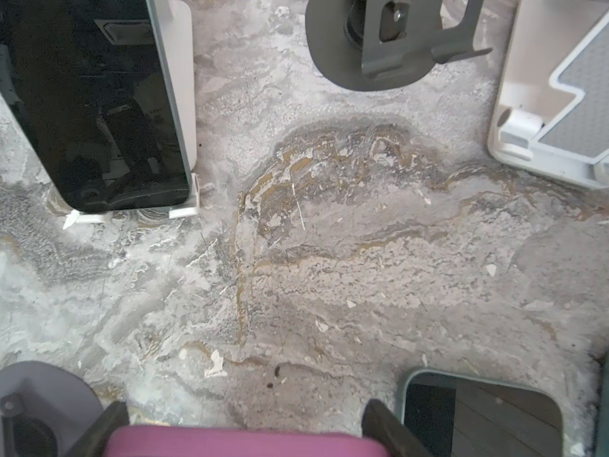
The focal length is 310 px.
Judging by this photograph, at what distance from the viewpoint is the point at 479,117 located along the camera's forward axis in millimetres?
206

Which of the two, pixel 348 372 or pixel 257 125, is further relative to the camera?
pixel 257 125

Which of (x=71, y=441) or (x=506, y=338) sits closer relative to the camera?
(x=71, y=441)

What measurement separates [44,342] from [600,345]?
0.293 metres

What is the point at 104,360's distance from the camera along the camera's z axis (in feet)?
0.491

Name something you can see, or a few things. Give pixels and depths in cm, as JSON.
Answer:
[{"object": "purple-edged phone", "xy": [249, 448], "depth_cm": 6.6}]

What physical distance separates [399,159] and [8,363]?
0.816 feet

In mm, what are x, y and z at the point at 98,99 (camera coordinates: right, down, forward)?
(-87, -51, 117)

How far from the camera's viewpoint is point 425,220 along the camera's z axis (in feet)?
0.620

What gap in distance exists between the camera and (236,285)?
6.60 inches

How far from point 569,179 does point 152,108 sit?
21.5 cm

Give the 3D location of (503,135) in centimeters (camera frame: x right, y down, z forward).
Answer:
(10.0, -4.5, 18.7)

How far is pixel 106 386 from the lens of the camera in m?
0.147

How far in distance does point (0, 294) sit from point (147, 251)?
0.091 m

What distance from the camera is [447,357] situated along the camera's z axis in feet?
0.575

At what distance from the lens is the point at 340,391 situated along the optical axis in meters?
0.164

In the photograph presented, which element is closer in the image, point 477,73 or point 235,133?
point 235,133

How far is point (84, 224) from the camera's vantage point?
163mm
